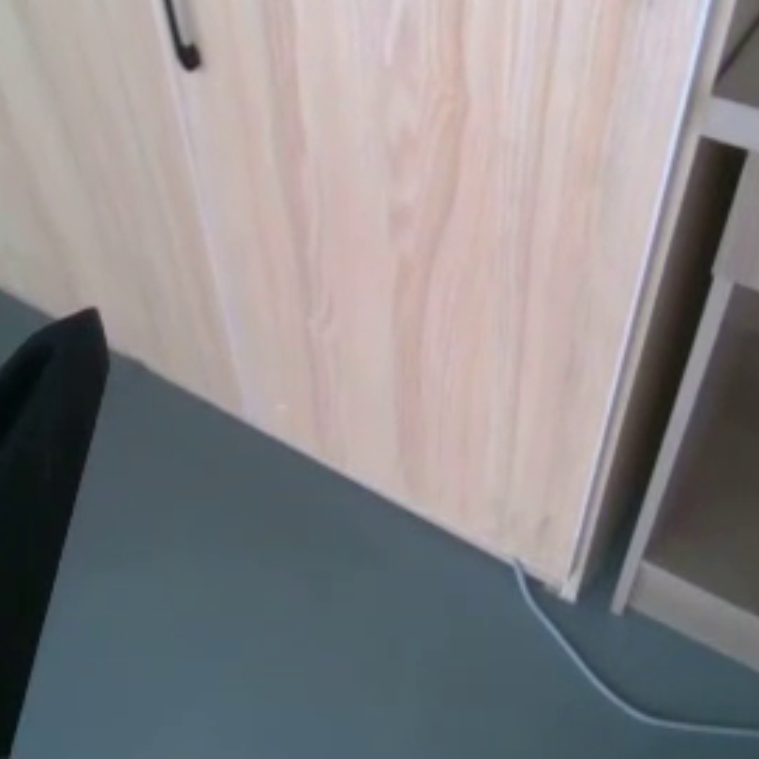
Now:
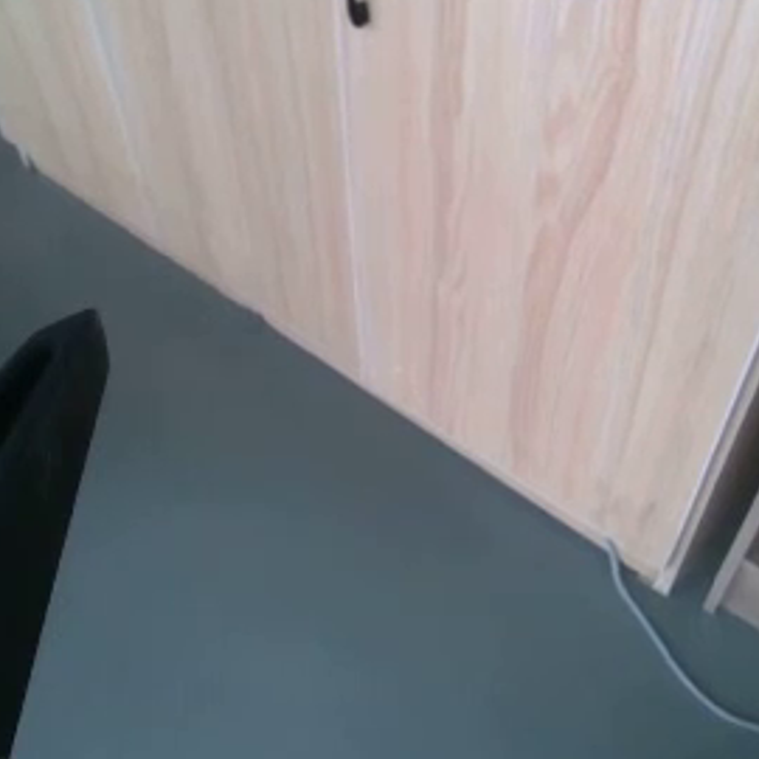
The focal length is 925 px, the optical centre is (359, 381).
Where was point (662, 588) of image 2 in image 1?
[568, 597]
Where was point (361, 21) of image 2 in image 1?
[192, 64]
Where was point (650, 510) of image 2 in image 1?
[546, 523]
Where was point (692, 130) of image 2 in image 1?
[530, 154]
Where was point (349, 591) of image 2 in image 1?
[257, 640]
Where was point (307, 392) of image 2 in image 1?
[196, 437]
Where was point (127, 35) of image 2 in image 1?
out of view
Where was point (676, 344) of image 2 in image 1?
[545, 362]
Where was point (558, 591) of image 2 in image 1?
[466, 613]
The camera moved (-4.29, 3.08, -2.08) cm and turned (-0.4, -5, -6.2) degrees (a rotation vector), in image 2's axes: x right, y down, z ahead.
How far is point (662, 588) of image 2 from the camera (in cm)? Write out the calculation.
Match in image 1: (568, 597)
Lens distortion: small
Corrected for the turn = (568, 597) rotated by (0.4, 5, 6.2) degrees = (629, 621)
Disparity in x = 629 − 662 = -33 px
Pixels from centre = 629 − 359 = 270 px
Depth = (focal length × move right − pixels from centre × move ahead) ÷ disparity = (925 × (-4.29) − 270 × (-2.08)) ÷ (-33) = (-3968.25 − (-561.6)) ÷ (-33) = -3406.65 ÷ (-33) = 103.2 cm
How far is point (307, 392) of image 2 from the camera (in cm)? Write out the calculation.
Match in image 1: (196, 437)
Lens distortion: small
Corrected for the turn = (196, 437) rotated by (0.4, 5, 6.2) degrees = (273, 417)
Disparity in x = 273 − 307 = -34 px
Pixels from centre = 273 − 359 = -86 px
Depth = (focal length × move right − pixels from centre × move ahead) ÷ disparity = (925 × (-4.29) − (-86) × (-2.08)) ÷ (-34) = (-3968.25 − 178.88) ÷ (-34) = -4147.13 ÷ (-34) = 122.0 cm
